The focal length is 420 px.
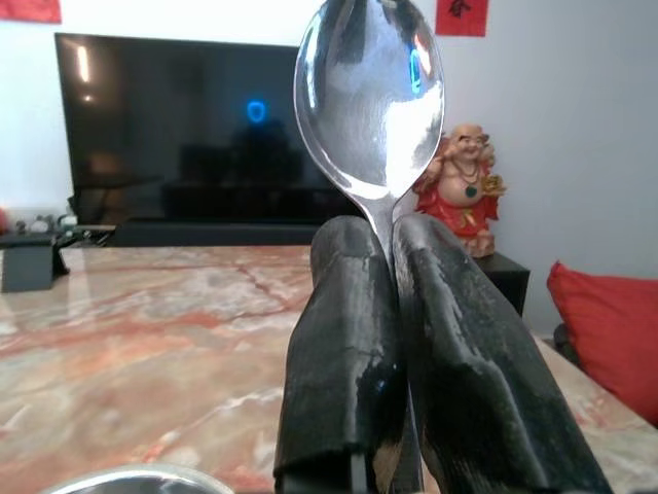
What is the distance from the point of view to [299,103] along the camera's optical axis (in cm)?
11.4

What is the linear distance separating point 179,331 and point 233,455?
0.224 m

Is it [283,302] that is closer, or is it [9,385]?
[9,385]

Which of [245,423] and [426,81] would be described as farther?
[245,423]

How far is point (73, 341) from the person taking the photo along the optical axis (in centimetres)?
46.9

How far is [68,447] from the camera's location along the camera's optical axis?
313 mm

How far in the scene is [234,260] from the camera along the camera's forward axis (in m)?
0.785

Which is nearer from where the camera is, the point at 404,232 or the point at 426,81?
the point at 404,232

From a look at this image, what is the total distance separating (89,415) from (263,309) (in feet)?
0.825

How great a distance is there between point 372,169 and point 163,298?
553 mm

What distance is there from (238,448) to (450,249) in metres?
0.302

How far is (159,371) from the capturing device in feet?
1.362

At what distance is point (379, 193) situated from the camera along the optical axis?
0.106 metres

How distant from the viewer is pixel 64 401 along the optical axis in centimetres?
36.6

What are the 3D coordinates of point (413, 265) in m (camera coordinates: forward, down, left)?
(0.073, 0.004, -0.015)

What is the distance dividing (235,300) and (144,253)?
13.25 inches

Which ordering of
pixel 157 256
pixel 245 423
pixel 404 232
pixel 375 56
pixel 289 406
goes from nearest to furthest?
pixel 289 406 → pixel 404 232 → pixel 375 56 → pixel 245 423 → pixel 157 256

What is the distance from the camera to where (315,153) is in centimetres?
11.5

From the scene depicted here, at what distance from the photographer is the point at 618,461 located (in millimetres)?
320

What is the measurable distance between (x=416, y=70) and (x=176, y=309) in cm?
52.3

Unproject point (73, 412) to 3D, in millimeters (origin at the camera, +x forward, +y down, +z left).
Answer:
(353, 149, 222)

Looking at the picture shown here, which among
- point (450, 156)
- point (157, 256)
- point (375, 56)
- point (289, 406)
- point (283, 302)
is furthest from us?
point (450, 156)

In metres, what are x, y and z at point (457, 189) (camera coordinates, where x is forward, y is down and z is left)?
(1.411, -0.171, -0.437)
